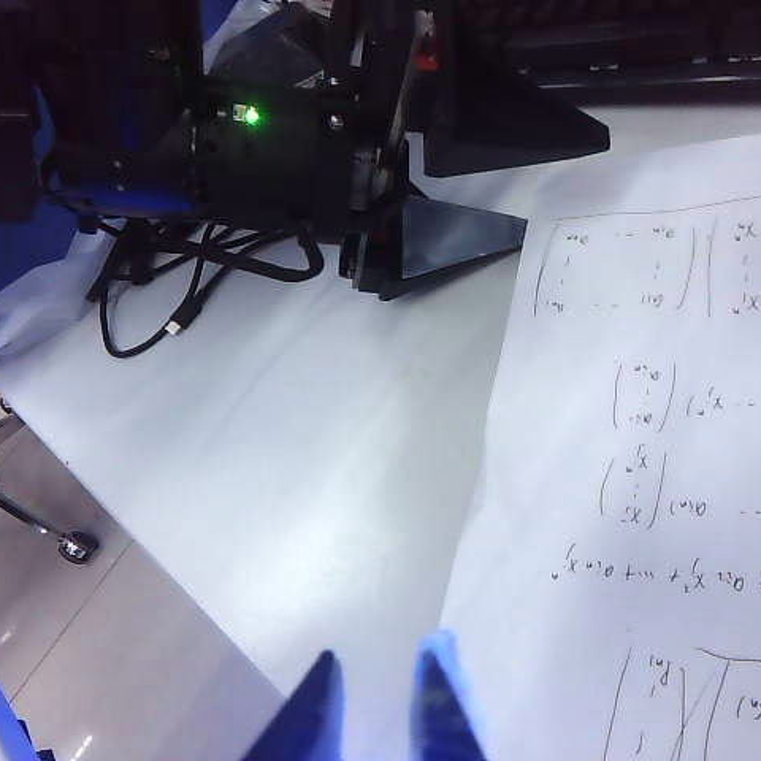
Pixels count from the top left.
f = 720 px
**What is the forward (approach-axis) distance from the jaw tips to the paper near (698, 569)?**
121 millimetres

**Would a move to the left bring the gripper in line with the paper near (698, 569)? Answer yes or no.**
no

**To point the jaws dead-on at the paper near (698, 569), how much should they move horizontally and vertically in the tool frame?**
right: 95 millimetres, then down: 108 millimetres

